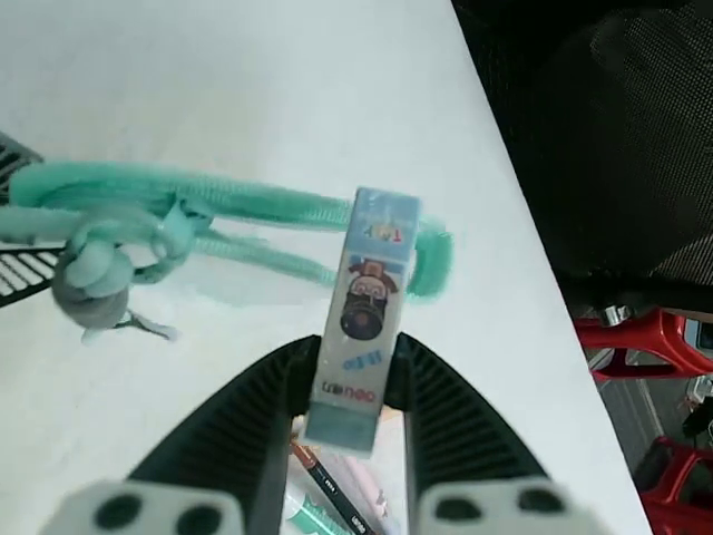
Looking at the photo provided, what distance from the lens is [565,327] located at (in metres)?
0.502

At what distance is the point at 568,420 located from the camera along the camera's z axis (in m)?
0.491

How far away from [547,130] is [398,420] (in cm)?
47.6

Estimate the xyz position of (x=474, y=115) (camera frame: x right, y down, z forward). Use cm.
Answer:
(9.9, -14.2, 47.0)

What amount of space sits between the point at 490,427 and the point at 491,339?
1.202 feet

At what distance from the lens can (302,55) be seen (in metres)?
0.386

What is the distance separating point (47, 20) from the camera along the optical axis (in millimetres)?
299

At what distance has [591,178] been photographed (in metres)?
0.651

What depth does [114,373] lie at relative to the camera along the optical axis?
11.65 inches

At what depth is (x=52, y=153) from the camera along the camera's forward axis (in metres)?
0.293

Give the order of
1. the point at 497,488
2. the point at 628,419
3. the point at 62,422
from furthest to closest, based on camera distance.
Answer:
the point at 628,419 → the point at 62,422 → the point at 497,488

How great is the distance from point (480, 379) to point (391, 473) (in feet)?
0.376

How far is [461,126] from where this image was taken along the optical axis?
46.1 cm

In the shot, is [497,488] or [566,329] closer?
[497,488]

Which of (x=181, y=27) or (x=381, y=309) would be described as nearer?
(x=381, y=309)

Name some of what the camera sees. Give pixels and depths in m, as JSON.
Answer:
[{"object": "small printed blue-and-white rectangular block", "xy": [364, 294], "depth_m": 0.110}]

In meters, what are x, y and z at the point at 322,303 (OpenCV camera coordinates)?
(-0.033, 0.027, 0.370)

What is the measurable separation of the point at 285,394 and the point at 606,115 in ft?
1.991
